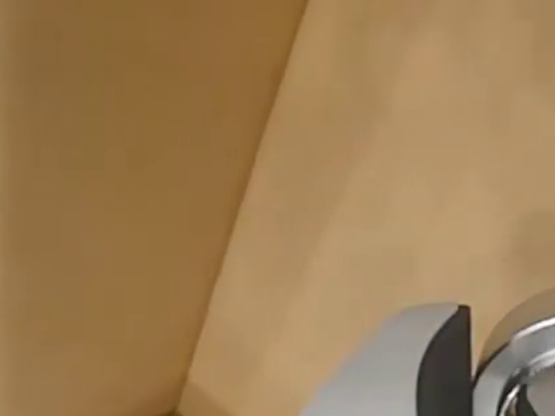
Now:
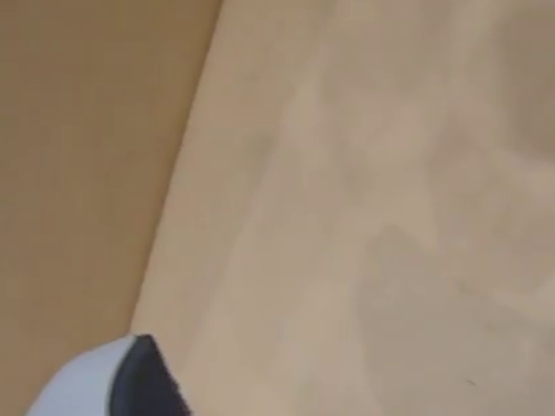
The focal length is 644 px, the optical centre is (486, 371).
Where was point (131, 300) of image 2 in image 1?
[211, 277]
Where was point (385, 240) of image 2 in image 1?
[511, 209]
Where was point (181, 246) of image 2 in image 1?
[270, 213]
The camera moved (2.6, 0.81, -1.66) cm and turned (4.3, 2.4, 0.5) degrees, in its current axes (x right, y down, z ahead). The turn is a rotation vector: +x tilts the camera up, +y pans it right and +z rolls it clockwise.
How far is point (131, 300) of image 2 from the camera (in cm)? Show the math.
In image 1: (211, 277)
Lens distortion: too large to triangulate
Depth by eye ≈ 21.5 cm
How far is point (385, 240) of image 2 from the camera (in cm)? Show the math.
In image 1: (511, 209)
Lens distortion: small
Corrected for the turn = (511, 209) rotated by (-4.3, -2.4, -0.5) degrees = (483, 260)
Shift in x = 483 − 385 = 98 px
Pixels from centre = 483 − 486 = -3 px
Depth = (focal length × move right − pixels from centre × move ahead) ÷ shift = (644 × 2.6 − (-3) × (-1.66)) ÷ 98 = (1674.4 − 4.98) ÷ 98 = 1669.42 ÷ 98 = 17.0 cm
